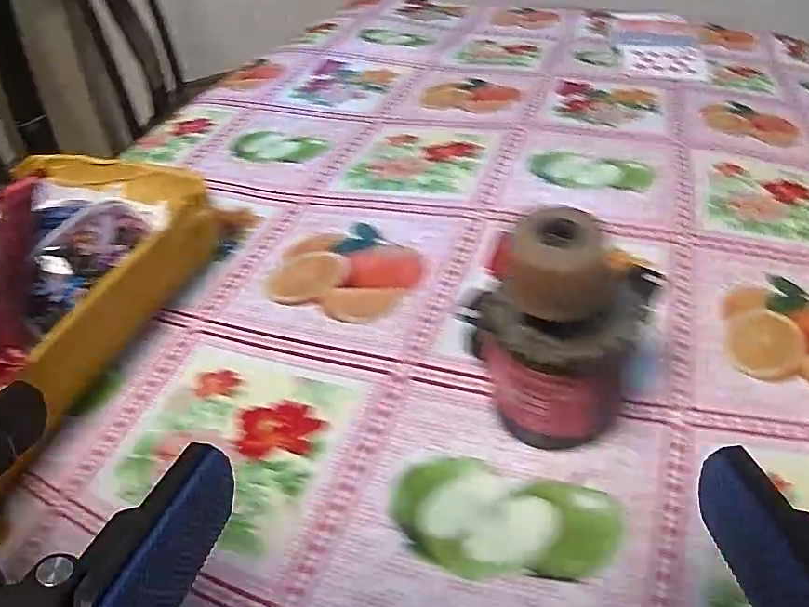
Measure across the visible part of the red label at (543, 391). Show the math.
True size ~ 4.6 cm
Edge pixels: (492, 379), (614, 409)
Size in pixels = sqrt((614 - 492)**2 + (409 - 379)**2) = 126 px
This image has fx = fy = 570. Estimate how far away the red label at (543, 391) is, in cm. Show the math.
Distance = focal length * true size / size in pixels = 570 * 4.6 / 126 = 20.8 cm
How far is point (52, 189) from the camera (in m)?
0.370
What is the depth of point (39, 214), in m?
0.276
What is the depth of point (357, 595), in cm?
16.8
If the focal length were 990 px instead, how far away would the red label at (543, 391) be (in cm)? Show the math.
Distance = focal length * true size / size in pixels = 990 * 4.6 / 126 = 36.1 cm
